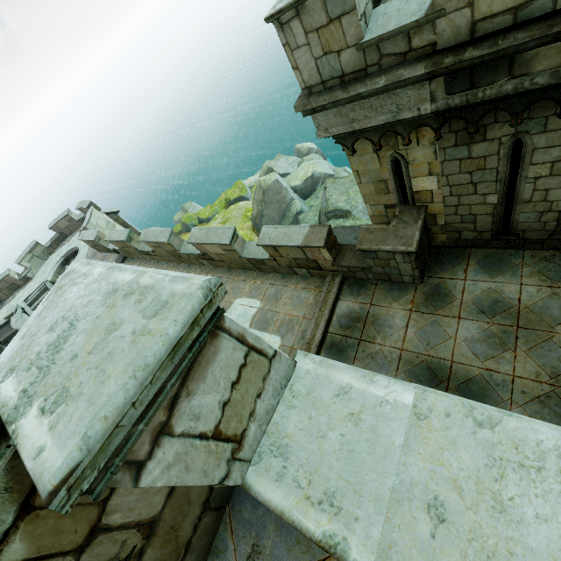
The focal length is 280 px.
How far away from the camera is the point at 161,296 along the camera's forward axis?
0.97 m

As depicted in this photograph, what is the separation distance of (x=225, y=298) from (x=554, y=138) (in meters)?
9.44

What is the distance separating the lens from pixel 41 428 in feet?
2.53

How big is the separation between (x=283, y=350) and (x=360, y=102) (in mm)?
6302

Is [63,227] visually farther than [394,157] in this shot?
Yes

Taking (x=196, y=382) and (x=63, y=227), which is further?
(x=63, y=227)

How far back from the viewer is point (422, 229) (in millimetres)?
6113

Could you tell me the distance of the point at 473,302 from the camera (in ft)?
20.5

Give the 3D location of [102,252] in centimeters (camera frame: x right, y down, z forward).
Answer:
(-1149, -184, 1816)

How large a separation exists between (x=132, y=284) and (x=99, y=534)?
1.21 m

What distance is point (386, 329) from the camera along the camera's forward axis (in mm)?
6898

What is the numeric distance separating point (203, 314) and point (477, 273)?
7.43m

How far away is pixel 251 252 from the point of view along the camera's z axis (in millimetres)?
9727

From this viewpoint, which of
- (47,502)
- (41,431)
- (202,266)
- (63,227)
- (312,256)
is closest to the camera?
(47,502)

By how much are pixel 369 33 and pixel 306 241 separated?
14.4 ft

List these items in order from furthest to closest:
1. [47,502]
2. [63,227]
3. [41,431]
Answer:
[63,227] → [41,431] → [47,502]

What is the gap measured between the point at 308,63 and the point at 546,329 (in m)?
6.49

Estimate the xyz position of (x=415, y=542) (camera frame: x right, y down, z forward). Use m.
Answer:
(0.43, 0.83, 0.89)

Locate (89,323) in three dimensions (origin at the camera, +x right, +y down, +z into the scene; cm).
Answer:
(-72, 16, 106)

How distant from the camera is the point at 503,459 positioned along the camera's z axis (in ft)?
3.05

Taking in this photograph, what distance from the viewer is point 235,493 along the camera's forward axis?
2021mm

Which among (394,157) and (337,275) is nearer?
(394,157)

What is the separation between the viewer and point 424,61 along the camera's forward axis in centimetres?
376
